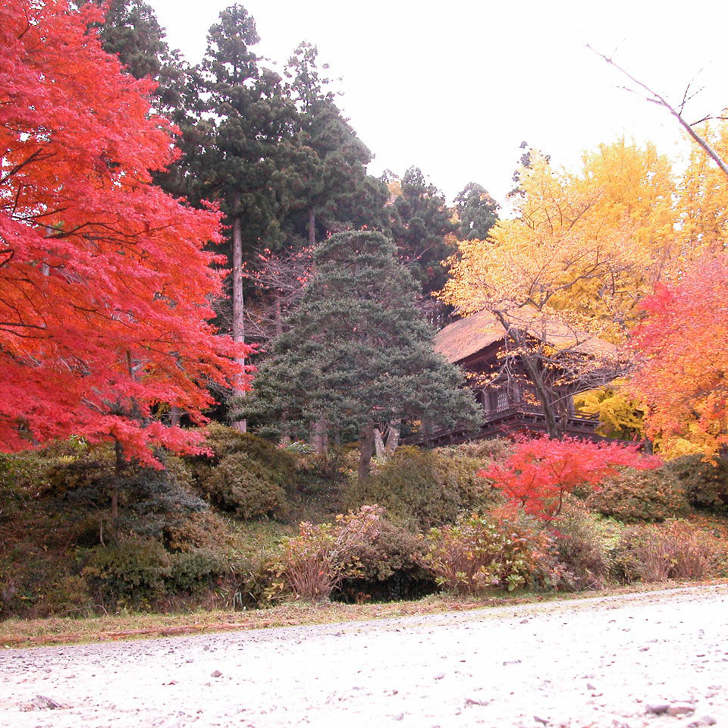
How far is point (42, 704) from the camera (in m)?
3.035
